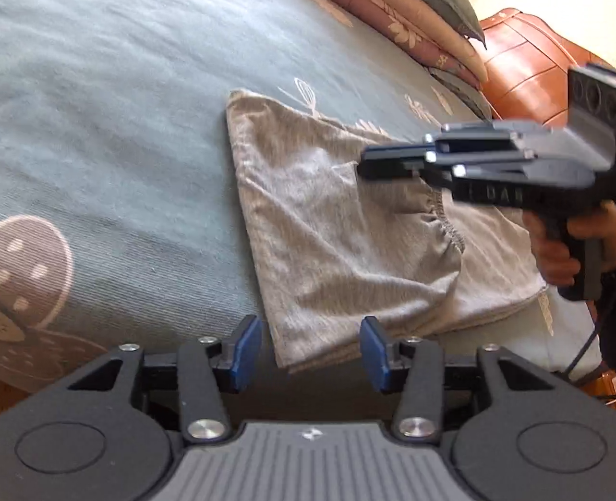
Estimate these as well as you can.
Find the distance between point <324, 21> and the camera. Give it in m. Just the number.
0.65
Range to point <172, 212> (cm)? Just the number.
20
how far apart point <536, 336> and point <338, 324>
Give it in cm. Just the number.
41
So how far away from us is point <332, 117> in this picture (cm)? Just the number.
39
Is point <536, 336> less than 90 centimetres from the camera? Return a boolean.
true
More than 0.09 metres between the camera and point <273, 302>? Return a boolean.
true
